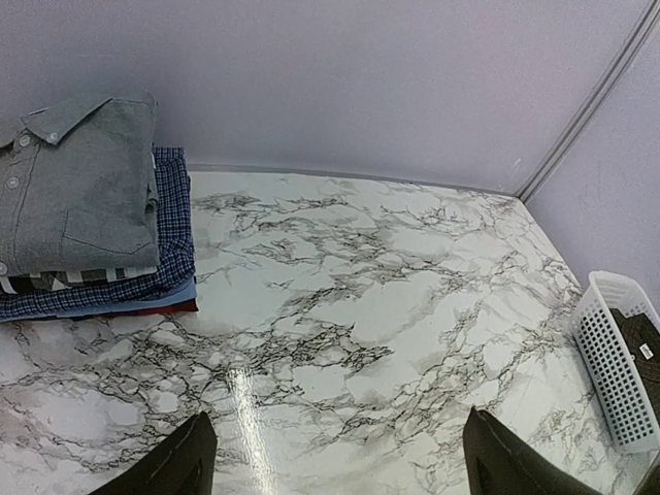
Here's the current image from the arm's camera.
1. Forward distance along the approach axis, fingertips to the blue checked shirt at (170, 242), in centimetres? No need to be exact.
23 cm.
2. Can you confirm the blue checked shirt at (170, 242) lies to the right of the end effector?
No.
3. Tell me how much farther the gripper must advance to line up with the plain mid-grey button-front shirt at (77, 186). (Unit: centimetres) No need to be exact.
17 cm.
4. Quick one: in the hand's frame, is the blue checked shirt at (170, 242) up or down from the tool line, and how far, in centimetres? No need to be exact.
4 cm down.
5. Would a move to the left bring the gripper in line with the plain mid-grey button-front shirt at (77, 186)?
Yes.
